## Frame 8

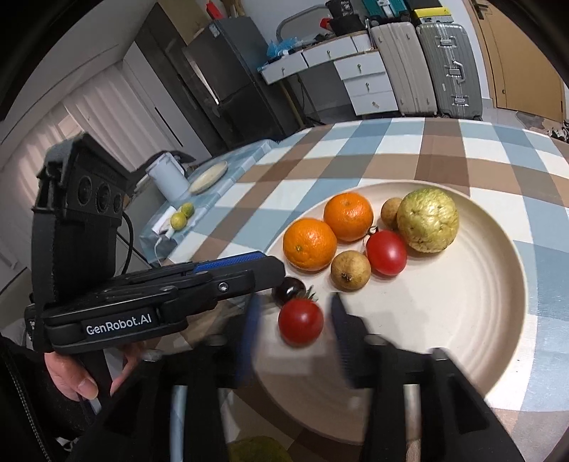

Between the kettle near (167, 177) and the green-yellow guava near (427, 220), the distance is 109.1 cm.
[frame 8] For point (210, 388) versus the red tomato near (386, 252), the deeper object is the red tomato near (386, 252).
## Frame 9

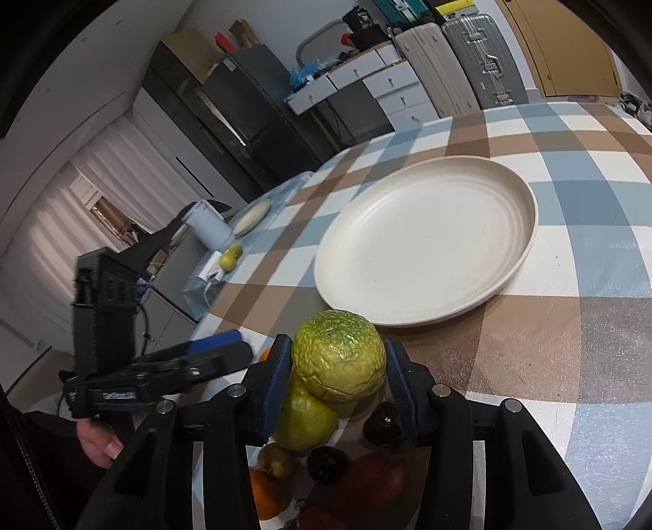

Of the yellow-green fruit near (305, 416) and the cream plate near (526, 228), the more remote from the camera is the cream plate.
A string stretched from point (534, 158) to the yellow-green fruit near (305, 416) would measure 31.7 cm.
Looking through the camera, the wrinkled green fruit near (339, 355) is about 10.1 cm away.
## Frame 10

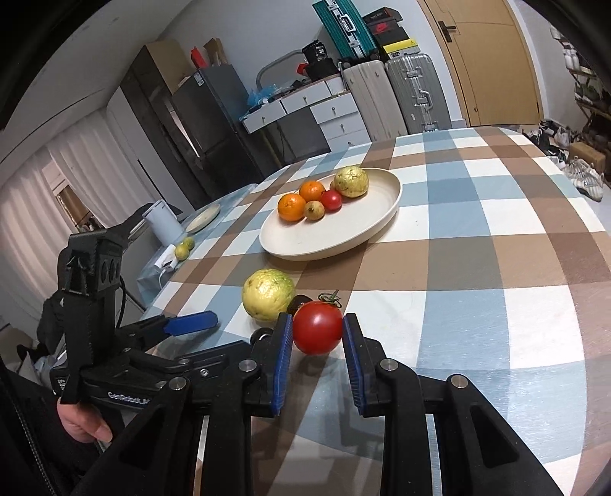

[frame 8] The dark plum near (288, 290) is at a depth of 15.5 cm.
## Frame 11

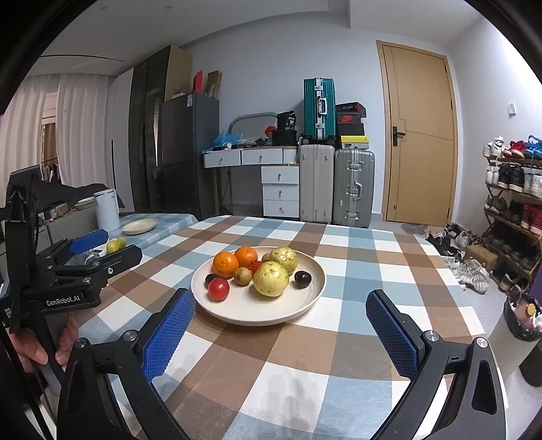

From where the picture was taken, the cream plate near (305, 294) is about 28.9 cm away.
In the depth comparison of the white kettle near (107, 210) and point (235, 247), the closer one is point (235, 247).
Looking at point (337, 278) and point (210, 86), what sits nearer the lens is point (337, 278).
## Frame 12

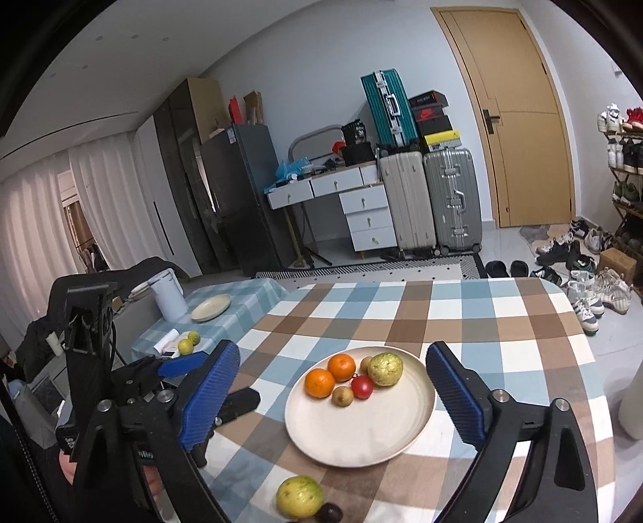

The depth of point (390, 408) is 28.3 cm.
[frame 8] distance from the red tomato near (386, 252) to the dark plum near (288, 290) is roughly 7.3 cm
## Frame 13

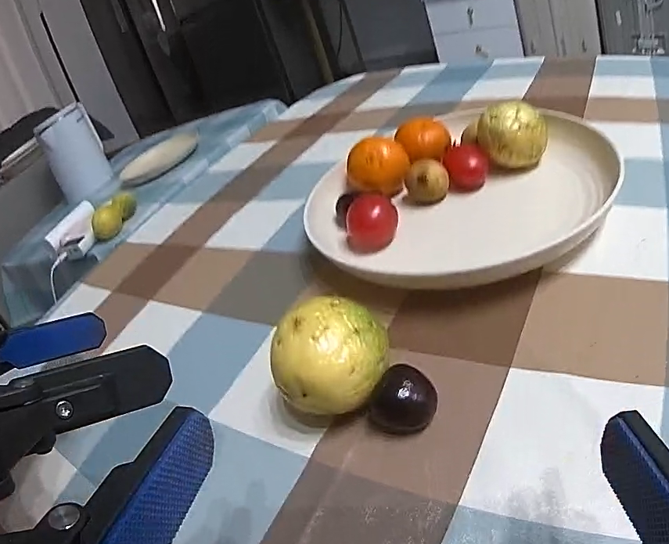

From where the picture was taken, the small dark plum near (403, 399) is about 17.4 cm away.
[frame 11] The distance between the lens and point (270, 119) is 211.5 cm.
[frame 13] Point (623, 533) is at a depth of 11.8 cm.
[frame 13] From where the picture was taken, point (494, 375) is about 19.0 cm away.
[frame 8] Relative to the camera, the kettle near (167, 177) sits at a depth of 89.5 cm.
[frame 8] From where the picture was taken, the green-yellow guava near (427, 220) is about 11.8 cm away.
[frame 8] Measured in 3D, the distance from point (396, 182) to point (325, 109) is 226.8 cm.
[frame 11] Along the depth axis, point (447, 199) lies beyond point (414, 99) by 28.8 cm.
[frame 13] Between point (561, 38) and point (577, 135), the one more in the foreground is point (577, 135).
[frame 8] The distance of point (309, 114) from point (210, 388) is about 245.9 cm.
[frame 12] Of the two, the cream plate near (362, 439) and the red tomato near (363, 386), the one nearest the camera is the cream plate.
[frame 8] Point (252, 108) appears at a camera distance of 178.5 cm.
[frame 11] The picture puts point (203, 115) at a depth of 196.4 cm.
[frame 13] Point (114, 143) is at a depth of 321.9 cm.
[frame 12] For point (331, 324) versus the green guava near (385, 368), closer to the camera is the green guava near (385, 368).
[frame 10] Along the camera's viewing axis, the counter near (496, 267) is 15.5 cm out.
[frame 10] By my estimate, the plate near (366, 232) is 22.1 cm from the camera.
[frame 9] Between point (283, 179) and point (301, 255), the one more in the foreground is point (301, 255).
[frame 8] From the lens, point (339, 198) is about 17.5 cm away.
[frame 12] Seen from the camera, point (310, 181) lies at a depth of 182.3 cm.
